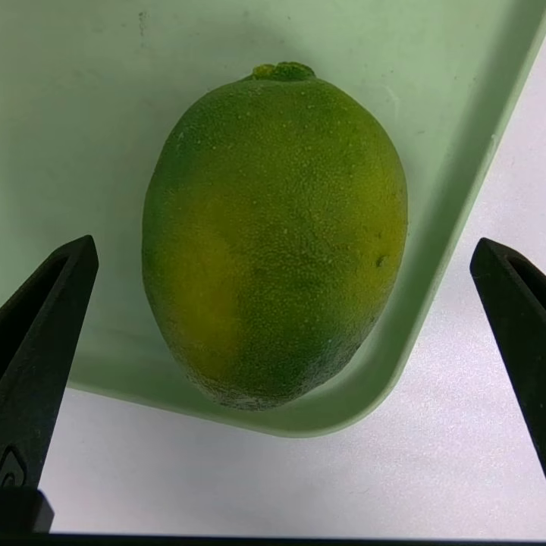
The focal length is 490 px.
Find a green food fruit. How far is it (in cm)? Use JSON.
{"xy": [274, 224], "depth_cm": 9.5}
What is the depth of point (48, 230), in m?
0.16
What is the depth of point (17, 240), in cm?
15.8
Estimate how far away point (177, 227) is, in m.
0.10
